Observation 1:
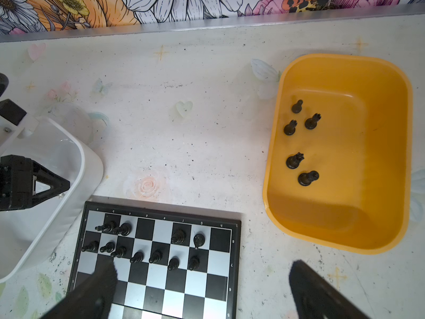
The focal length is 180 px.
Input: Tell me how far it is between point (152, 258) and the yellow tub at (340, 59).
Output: Approximately 39.4 cm.
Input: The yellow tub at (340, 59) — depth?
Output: Approximately 27.3 cm.
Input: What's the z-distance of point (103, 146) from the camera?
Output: Approximately 35.4 cm.
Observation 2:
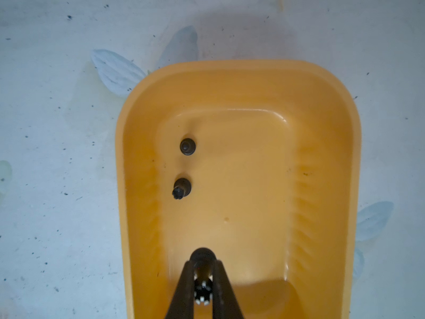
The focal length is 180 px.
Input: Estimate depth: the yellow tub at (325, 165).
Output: Approximately 14.8 cm.
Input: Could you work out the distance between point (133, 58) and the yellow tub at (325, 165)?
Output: Approximately 19.7 cm.
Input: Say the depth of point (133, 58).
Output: Approximately 17.6 cm.
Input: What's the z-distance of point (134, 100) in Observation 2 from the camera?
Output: Approximately 11.4 cm.
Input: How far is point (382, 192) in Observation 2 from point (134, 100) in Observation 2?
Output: Approximately 25.5 cm.
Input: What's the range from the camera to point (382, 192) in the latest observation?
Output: Approximately 19.8 cm.
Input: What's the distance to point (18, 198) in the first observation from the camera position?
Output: Approximately 21.4 cm.
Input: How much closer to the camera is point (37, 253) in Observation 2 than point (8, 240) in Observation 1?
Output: 13.1 cm.
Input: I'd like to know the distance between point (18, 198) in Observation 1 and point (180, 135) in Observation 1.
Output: Approximately 24.4 cm.
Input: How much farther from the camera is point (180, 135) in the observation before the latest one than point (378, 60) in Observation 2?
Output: 15.2 cm.
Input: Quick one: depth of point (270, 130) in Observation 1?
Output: Approximately 32.6 cm.
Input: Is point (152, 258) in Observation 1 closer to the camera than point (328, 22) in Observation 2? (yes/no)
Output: No.
